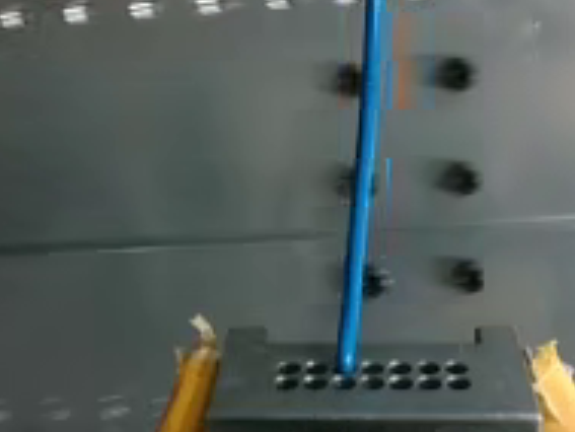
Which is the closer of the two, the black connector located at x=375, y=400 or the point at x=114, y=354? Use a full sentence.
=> In the depth comparison of the black connector located at x=375, y=400 and the point at x=114, y=354, the closer one is the black connector located at x=375, y=400.
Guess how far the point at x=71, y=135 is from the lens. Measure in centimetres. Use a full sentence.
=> From where the picture was taken, the point at x=71, y=135 is about 28.4 cm away.
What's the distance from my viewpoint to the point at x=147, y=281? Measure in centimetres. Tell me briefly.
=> The point at x=147, y=281 sits 28.9 cm from the camera.
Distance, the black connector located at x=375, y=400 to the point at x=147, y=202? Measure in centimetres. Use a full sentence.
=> Taking depth into account, the black connector located at x=375, y=400 and the point at x=147, y=202 are 18.3 cm apart.
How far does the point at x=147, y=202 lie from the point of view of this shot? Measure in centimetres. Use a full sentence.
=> From the lens, the point at x=147, y=202 is about 28.4 cm away.
